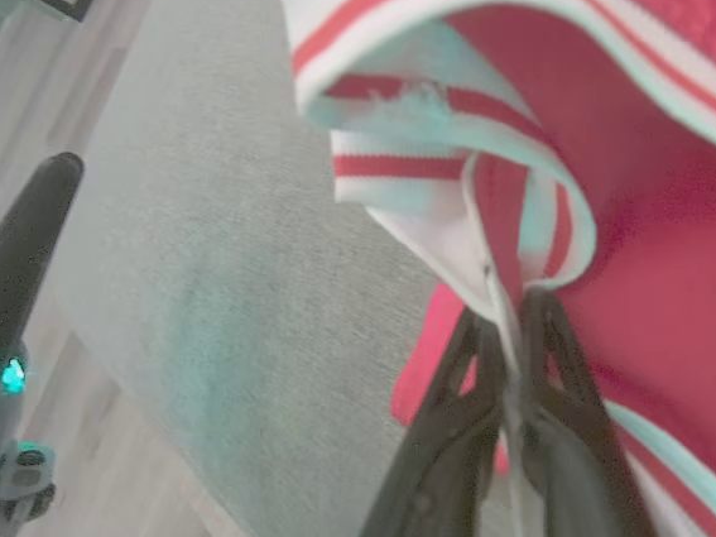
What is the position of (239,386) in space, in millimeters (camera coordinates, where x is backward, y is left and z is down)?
(-279, 48, 49)

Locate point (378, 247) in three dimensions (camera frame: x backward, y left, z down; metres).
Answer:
(-0.221, -0.007, -0.008)

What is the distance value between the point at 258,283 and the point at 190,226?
0.08m

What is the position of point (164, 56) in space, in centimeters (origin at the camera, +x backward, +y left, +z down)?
(-44.9, 12.5, -14.1)

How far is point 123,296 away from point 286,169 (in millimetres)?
166

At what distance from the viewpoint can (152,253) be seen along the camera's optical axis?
14.77 inches

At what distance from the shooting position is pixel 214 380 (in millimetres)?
295

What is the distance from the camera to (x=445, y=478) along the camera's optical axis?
0.07m

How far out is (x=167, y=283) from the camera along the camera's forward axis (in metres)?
0.35

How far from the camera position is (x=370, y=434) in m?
0.21

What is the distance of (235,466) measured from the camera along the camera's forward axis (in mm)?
271

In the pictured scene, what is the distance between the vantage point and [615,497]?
0.201 feet

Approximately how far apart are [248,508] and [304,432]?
0.05m

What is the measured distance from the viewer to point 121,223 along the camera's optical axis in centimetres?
42.3

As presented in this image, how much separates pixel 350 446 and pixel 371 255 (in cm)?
6.5

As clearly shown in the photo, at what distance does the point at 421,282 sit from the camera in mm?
200

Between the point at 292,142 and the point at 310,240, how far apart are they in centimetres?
5.2
